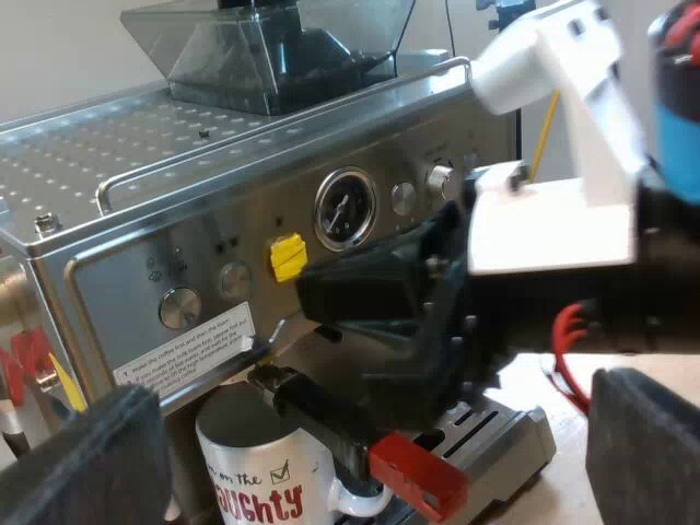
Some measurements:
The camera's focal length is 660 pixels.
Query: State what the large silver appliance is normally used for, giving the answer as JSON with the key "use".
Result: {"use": "making espresso coffee"}
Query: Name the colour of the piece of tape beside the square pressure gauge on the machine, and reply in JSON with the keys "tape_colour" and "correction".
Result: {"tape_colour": "yellow", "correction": "The gauge is round, not square."}
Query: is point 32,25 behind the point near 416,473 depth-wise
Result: yes
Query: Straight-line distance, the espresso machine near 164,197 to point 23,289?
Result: around 7.2 centimeters
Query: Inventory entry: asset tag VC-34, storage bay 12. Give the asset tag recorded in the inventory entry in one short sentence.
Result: The asset tag is VC-34.
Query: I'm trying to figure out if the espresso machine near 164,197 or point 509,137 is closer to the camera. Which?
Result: the espresso machine near 164,197
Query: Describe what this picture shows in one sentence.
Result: A black robotic arm with a white bracket is in front of a silver espresso machine that has a printed mug beneath it.
